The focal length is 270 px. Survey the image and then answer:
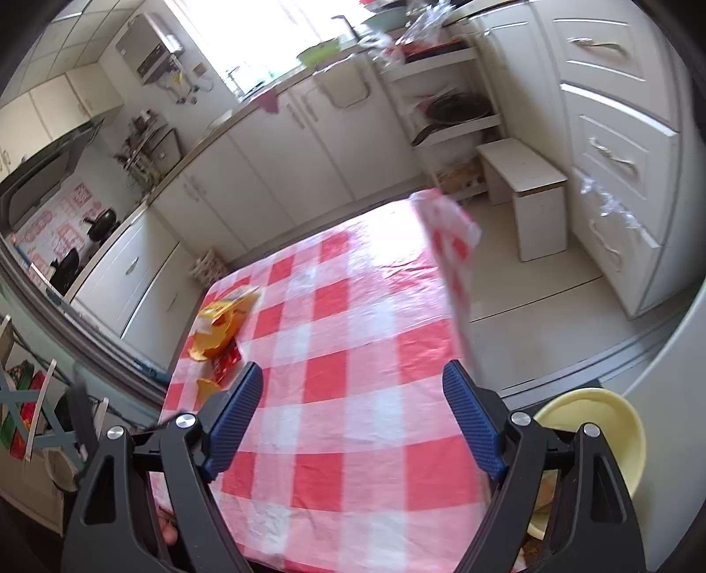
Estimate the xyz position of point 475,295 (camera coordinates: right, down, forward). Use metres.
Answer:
(0.363, -0.002, 0.755)

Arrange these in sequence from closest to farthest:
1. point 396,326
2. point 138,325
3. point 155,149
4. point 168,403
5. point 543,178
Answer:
point 396,326
point 168,403
point 543,178
point 138,325
point 155,149

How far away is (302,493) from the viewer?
0.199m

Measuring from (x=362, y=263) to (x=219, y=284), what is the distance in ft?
1.241

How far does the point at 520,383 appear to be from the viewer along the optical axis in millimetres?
536

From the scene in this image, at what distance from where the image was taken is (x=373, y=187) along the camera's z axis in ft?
4.142

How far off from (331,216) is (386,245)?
1092mm

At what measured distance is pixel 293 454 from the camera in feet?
0.764

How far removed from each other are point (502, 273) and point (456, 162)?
503 millimetres

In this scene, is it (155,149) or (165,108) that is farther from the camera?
(155,149)

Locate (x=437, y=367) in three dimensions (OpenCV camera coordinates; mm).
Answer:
(74, 63, 227)

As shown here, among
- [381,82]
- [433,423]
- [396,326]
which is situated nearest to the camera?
[433,423]

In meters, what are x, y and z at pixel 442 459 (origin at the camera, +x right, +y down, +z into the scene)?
(0.067, 0.123, 0.170)

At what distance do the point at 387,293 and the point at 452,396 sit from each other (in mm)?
217

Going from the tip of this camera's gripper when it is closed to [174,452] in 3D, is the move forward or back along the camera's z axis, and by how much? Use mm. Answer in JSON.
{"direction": "back", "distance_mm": 73}

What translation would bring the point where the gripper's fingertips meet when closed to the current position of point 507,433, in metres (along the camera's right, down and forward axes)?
(0.048, 0.008, -0.060)

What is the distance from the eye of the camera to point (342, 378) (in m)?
0.270

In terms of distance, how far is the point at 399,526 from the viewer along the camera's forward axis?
0.146 metres

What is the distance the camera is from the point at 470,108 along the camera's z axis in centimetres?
78.9

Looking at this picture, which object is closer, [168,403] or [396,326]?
[396,326]

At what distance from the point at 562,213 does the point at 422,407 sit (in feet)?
2.432

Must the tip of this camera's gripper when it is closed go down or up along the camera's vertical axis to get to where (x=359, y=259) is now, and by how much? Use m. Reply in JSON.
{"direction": "up", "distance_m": 0.089}

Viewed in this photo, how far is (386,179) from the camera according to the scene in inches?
48.33

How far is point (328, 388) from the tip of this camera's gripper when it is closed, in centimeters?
15.5

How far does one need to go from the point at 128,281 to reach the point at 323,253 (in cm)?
133.6

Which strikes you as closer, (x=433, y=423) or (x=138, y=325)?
(x=433, y=423)

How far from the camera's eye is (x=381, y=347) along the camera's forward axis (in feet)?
0.893
